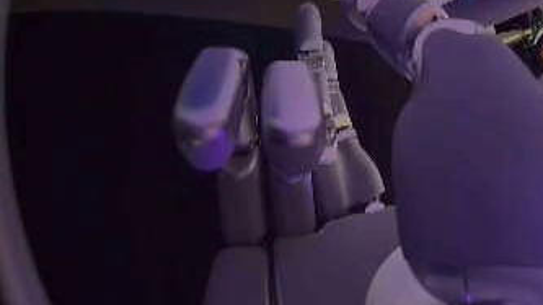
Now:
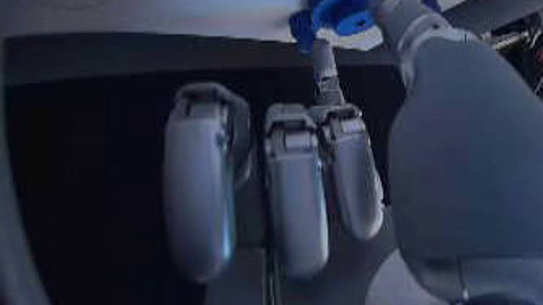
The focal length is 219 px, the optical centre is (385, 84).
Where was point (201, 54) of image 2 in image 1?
[266, 2]
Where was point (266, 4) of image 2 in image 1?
out of view
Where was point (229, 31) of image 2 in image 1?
out of view
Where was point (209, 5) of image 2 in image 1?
out of view
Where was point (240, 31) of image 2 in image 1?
out of view
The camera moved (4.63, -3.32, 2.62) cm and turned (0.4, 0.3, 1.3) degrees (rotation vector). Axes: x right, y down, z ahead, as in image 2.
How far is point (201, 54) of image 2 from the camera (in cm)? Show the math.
Match in image 1: (266, 2)
Lens distortion: too large to triangulate
Depth by eye ≈ 14.1 cm
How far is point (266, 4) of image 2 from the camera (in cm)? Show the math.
Match in image 1: out of view, so can't triangulate
Depth by eye ≈ 11.8 cm
